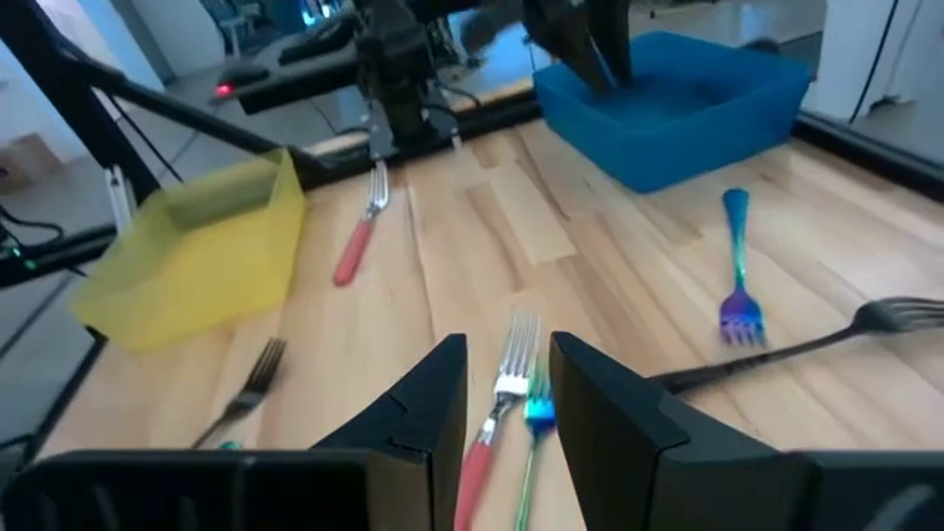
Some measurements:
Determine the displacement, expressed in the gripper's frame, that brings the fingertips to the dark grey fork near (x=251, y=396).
left 178 mm, down 165 mm and forward 212 mm

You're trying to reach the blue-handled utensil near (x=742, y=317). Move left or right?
right

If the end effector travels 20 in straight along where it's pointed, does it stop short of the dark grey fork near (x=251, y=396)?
no

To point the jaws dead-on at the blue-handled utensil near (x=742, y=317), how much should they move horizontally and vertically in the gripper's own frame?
right 169 mm and down 85 mm

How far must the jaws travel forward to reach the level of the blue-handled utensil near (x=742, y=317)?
187 mm

